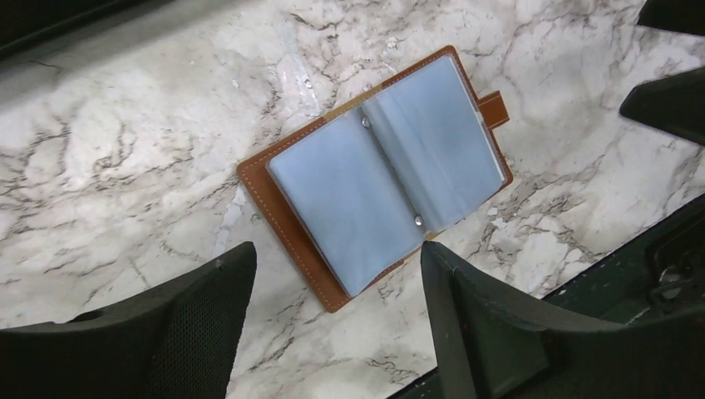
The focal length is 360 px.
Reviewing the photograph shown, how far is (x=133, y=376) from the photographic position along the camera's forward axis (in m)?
0.066

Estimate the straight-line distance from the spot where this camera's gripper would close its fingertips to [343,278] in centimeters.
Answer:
6.9

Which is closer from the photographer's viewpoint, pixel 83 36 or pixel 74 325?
pixel 74 325

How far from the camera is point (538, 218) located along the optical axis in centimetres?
27.3

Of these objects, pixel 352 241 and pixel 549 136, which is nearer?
pixel 352 241

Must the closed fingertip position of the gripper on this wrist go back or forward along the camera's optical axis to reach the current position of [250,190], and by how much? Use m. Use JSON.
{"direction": "forward", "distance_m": 0.051}

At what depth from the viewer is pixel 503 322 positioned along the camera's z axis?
7.1cm

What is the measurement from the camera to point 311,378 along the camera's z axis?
0.729 ft

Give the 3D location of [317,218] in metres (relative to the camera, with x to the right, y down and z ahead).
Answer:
(-0.022, 0.008, 0.206)

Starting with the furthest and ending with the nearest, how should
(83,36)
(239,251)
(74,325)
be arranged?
(83,36) > (239,251) > (74,325)

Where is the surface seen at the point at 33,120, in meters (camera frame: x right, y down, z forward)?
(-0.151, -0.039, 0.167)

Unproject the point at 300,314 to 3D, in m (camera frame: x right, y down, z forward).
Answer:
(-0.033, 0.066, 0.217)

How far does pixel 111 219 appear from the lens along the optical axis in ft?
0.592

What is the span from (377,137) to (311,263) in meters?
0.084

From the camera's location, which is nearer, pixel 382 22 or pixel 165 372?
pixel 165 372

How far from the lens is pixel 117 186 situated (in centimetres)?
18.0

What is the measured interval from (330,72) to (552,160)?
182 mm

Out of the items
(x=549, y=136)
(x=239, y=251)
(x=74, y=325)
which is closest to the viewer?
(x=74, y=325)

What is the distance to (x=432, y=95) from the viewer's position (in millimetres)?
220

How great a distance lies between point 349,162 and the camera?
212 mm

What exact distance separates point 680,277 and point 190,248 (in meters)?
0.407

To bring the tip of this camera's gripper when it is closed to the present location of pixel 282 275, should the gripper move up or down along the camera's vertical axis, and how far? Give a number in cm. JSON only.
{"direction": "down", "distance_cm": 2.3}

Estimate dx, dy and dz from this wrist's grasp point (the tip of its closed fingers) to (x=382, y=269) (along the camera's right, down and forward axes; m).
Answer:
(0.023, 0.022, 0.074)

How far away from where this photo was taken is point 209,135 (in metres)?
0.193

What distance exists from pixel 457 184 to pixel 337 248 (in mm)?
87

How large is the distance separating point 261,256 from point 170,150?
0.246ft

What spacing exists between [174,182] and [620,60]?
13.58 inches
